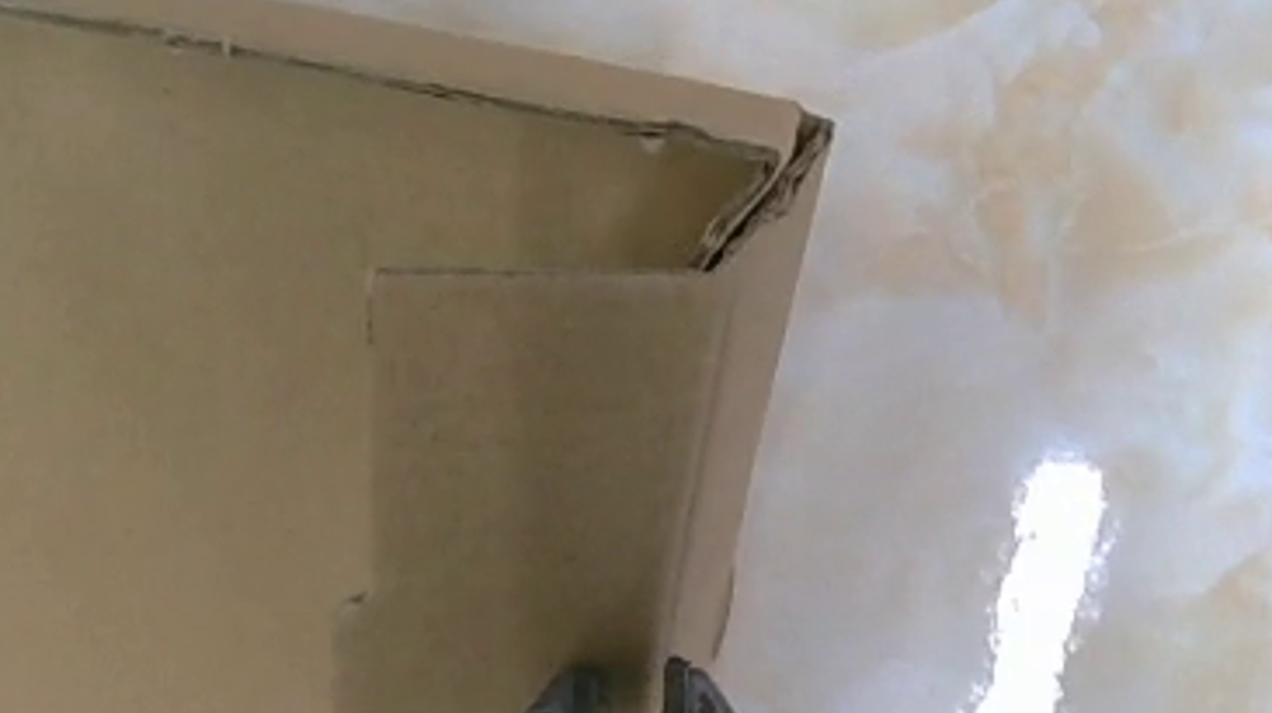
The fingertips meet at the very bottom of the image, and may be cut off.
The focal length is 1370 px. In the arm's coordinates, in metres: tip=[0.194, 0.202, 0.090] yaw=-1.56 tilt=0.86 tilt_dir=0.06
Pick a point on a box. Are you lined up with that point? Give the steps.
Box: at (126, 405)
Where the gripper would land if it went straight down: (629, 697)
Gap right in the picture ≈ -0.077 m
Gap up in the picture ≈ 0.035 m
Picture right, in the arm's axes = (cos(yaw), sin(yaw)) = (cos(-1.56), sin(-1.56)) = (0.011, -1.000)
Picture up, in the arm's axes = (-sin(yaw), cos(yaw)) = (1.000, 0.011)
Move = gap right × picture right + gap up × picture up = -0.077 × (0.011, -1.000) + 0.035 × (1.000, 0.011) = (0.034, 0.077) m
Target = tip + move = (0.194, 0.202) + (0.034, 0.077) = (0.228, 0.279) m
Length of the move = √(0.034² + 0.077²) = 0.084 m
Lined up (within 0.02 m)? 0.084 ≥ 0.02, so no
